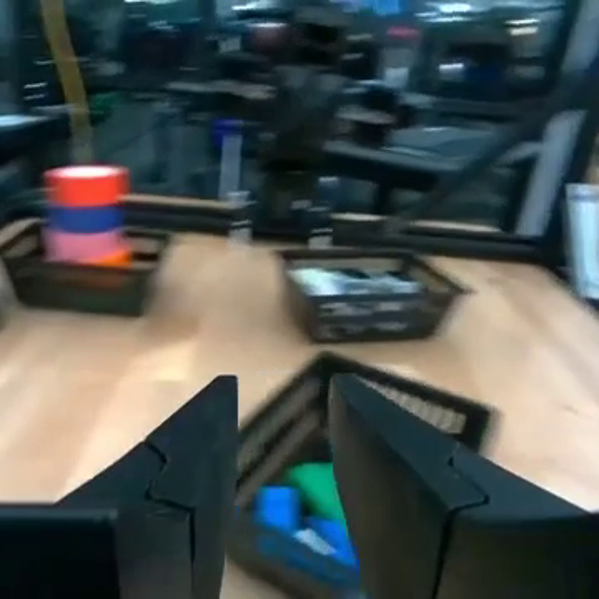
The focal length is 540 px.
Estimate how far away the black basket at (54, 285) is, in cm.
49.0
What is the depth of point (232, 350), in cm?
46.2
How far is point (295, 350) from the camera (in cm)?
46.9
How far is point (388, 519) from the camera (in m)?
0.075
